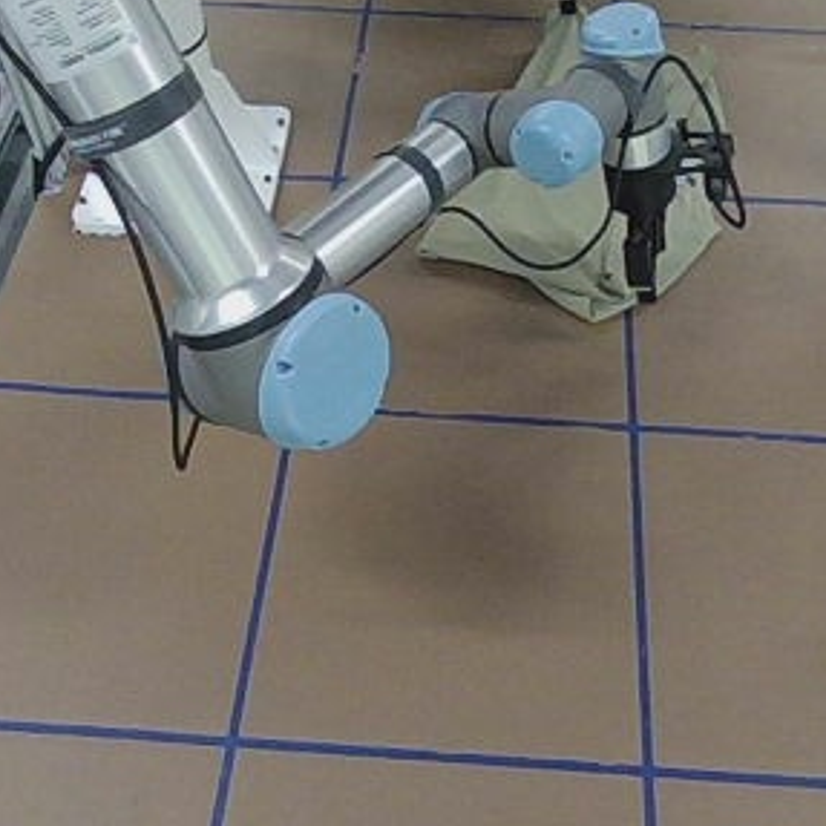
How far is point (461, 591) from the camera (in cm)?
111.6
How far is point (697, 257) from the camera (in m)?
1.403
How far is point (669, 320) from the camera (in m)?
1.337
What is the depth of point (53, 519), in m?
1.169
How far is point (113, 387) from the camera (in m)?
1.272
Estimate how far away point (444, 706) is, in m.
1.047
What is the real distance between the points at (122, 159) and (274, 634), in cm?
56.0
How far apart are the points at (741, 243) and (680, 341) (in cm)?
19.9
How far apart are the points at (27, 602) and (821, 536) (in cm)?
85.1
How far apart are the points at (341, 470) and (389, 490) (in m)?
0.062
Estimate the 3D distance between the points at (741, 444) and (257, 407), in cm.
66.8
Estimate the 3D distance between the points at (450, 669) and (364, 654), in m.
0.089
